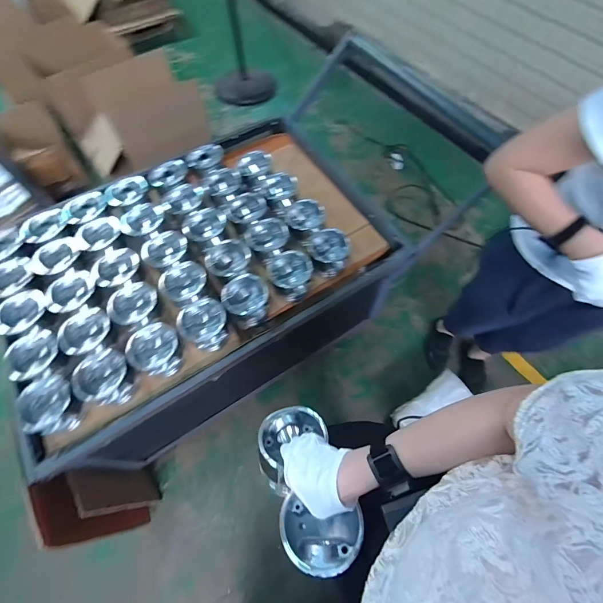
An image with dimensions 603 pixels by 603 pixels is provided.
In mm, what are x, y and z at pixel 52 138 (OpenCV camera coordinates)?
(-1384, -908, 1794)

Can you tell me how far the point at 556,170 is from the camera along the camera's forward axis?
518 millimetres

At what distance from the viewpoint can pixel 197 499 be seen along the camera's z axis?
1.264 m

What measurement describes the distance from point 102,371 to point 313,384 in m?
0.907

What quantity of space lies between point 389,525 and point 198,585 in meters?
1.160

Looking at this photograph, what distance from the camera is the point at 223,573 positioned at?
1.156 meters

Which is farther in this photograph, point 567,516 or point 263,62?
point 263,62

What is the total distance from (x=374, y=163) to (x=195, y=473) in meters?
1.912

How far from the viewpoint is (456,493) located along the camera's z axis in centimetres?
32.1

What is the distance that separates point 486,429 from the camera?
0.353 m

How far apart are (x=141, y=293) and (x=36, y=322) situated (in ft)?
0.836

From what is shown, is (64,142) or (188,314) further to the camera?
(64,142)

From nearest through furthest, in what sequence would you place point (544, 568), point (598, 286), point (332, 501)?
point (544, 568) → point (332, 501) → point (598, 286)

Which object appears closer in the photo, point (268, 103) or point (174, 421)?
point (174, 421)

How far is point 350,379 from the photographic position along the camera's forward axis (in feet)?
4.864

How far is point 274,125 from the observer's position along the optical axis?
1264mm

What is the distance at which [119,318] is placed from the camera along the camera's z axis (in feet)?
2.670

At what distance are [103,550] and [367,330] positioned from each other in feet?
4.459

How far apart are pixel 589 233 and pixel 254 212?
774 mm

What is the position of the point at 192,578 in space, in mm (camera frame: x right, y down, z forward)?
(-383, 972, 1134)

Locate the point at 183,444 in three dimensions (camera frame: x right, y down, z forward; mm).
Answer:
(-486, 589, 1328)

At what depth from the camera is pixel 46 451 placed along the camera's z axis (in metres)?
0.758

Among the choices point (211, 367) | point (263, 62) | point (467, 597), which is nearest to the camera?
point (467, 597)
